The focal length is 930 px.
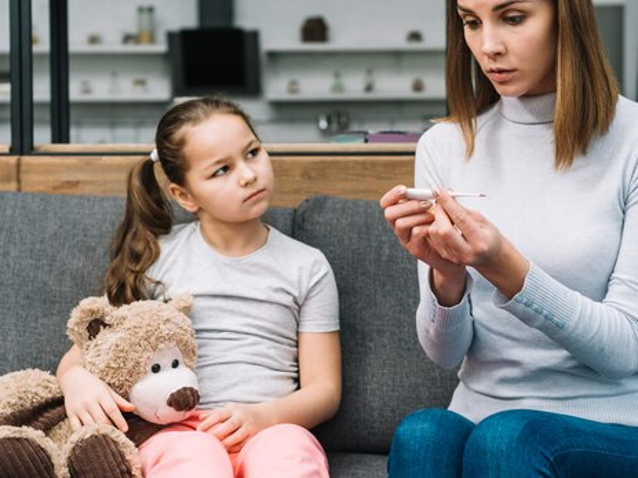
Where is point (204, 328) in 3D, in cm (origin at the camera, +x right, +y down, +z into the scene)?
(-19, 15, 157)

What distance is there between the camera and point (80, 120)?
6208 millimetres

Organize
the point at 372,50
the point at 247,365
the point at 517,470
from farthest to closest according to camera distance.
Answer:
the point at 372,50
the point at 247,365
the point at 517,470

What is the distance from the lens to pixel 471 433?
1134mm

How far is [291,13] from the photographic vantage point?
6.25m

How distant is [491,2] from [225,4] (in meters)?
5.10

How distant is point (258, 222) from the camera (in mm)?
1653

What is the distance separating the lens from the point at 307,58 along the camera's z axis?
6.27 meters

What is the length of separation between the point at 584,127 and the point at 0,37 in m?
5.61

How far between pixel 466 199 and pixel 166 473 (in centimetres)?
59

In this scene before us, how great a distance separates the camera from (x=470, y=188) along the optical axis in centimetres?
141

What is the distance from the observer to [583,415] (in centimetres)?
127

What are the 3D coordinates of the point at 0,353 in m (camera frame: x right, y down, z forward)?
(-0.55, 0.20, 1.60)

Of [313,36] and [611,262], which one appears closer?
[611,262]

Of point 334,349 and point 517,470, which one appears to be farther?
point 334,349

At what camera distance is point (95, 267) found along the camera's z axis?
1672 millimetres

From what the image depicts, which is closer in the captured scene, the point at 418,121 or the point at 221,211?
the point at 221,211

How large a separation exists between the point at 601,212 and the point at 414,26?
509 centimetres

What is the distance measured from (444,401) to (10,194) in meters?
0.88

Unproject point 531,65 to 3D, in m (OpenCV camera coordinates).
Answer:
(0.30, -0.24, 1.30)

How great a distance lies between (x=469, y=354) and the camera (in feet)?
4.58

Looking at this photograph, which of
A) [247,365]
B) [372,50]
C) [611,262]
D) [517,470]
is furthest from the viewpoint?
[372,50]

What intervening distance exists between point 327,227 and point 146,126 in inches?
186
